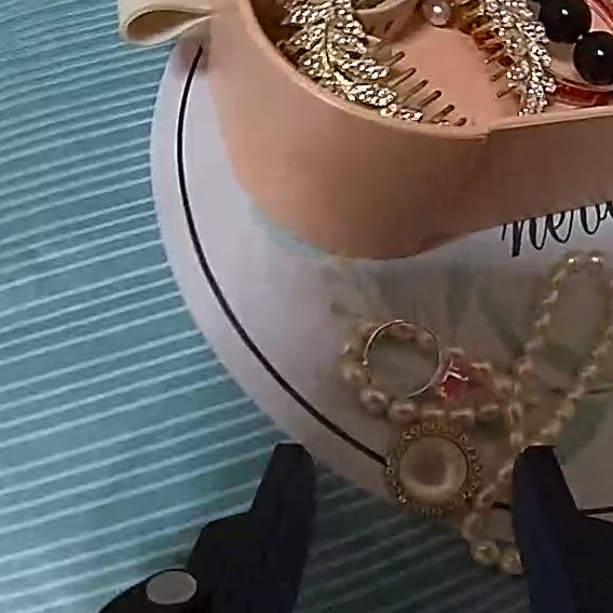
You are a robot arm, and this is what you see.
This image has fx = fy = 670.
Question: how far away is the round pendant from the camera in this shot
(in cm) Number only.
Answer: 13.6

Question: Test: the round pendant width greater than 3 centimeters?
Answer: no

